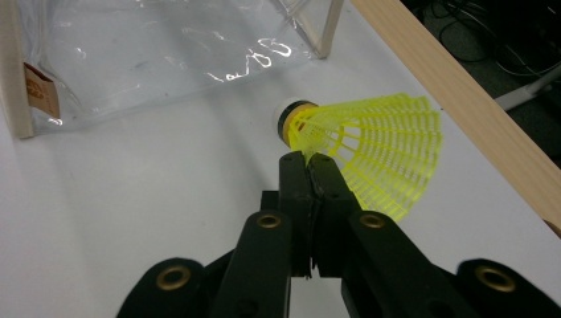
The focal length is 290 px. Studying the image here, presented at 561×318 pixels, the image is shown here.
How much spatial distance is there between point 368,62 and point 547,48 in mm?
1686

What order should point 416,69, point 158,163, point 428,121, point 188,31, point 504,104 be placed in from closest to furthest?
point 428,121 → point 158,163 → point 188,31 → point 416,69 → point 504,104

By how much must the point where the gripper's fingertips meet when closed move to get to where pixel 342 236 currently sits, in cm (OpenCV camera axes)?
(0.8, 1.5, -3.4)

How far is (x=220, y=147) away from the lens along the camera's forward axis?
0.211 metres

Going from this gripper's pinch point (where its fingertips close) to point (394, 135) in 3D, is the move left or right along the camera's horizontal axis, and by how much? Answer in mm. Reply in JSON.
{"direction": "right", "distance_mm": 44}

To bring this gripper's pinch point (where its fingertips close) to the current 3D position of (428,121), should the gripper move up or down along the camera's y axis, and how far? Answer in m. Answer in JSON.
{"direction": "up", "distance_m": 0.023}

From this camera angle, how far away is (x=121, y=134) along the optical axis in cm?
20.3

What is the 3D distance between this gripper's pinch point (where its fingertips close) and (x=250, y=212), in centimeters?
9.1

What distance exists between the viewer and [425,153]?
4.93 inches

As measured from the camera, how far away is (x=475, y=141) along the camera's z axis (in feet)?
0.921

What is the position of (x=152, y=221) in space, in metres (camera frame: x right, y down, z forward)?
(-0.080, 0.040, 0.180)

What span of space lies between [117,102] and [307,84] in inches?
5.99

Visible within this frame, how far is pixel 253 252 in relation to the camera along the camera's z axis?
61mm

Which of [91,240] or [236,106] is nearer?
[91,240]

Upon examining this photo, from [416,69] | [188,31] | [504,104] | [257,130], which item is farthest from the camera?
[504,104]

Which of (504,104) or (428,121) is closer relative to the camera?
(428,121)

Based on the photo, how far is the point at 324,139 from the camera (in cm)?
14.0

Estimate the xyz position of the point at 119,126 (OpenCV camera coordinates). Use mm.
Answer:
(-115, -23, 205)

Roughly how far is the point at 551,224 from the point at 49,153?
1.316ft

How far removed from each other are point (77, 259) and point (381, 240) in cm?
17.6

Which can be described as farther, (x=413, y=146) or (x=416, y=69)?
(x=416, y=69)

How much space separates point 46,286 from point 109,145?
90mm

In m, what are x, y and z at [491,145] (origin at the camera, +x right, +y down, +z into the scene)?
(0.209, -0.013, 0.282)

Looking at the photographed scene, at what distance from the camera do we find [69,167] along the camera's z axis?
0.186 meters

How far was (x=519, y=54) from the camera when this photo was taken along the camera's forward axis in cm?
134.8

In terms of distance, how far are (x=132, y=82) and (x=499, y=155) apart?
0.337 metres

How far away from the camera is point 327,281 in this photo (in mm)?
182
